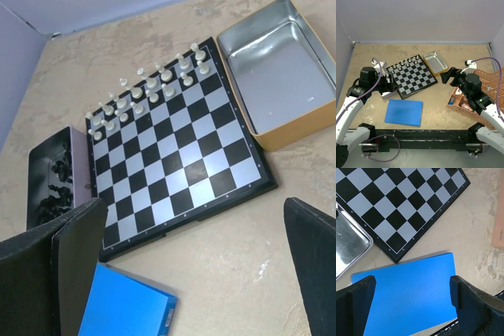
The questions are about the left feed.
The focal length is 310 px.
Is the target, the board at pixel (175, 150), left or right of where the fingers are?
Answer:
left
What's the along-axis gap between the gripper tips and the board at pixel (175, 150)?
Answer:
22.5 centimetres
